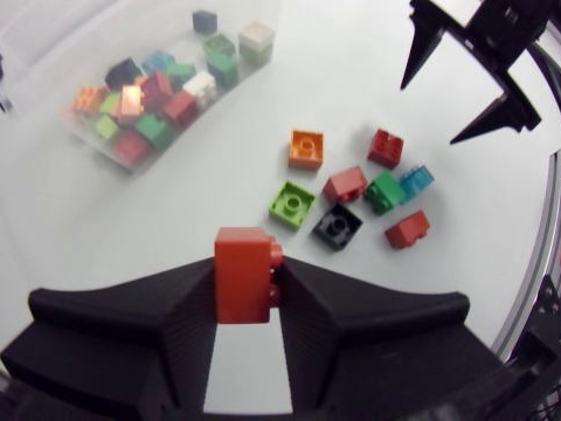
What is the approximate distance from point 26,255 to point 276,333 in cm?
31.3

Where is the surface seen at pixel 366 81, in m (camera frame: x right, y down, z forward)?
(0.114, -0.161, 0.298)

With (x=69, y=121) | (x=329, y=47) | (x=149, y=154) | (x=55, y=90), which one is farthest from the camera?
(x=329, y=47)

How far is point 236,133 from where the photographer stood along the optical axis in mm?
267

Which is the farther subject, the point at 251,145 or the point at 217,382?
the point at 251,145

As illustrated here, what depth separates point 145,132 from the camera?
0.209 m

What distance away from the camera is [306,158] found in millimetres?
239

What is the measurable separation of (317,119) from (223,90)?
0.359ft

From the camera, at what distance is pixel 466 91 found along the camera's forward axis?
0.312 metres

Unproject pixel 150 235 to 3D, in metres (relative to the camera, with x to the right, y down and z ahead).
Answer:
(-0.125, 0.026, 0.233)

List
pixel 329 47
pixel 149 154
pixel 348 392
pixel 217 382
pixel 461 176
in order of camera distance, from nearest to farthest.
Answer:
pixel 348 392 < pixel 217 382 < pixel 149 154 < pixel 461 176 < pixel 329 47

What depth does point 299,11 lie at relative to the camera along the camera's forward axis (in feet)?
1.104

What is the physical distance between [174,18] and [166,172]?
6.15 inches

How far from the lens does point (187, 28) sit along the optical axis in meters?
0.154

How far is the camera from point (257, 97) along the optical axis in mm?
282

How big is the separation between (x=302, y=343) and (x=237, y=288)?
0.036 m

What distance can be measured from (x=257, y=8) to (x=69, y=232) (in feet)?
1.018

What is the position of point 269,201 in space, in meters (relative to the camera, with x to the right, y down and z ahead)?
(-0.010, -0.008, 0.249)

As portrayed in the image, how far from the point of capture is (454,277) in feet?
0.780

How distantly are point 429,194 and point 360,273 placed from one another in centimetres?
11.9

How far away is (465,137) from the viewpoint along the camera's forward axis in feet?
0.672

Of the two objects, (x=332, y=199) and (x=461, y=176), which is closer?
(x=332, y=199)

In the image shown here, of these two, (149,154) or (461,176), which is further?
(461,176)
